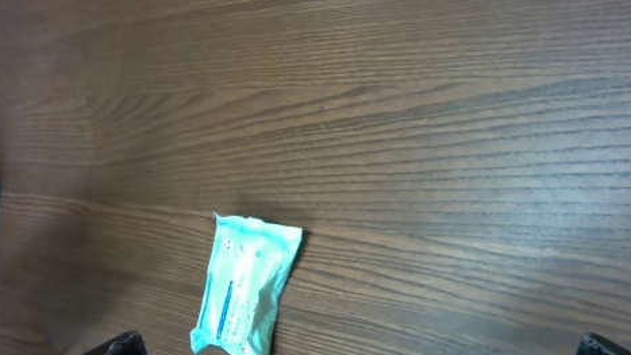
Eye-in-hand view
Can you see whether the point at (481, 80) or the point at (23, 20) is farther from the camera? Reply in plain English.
It would be the point at (23, 20).
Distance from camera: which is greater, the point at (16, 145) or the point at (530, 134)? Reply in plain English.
That's the point at (16, 145).
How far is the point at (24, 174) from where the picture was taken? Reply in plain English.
It's about 59.6 cm away.
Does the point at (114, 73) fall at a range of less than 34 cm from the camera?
No
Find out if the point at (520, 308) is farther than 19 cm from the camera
Yes
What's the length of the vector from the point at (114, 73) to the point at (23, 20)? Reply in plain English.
They're about 22.2 cm apart.
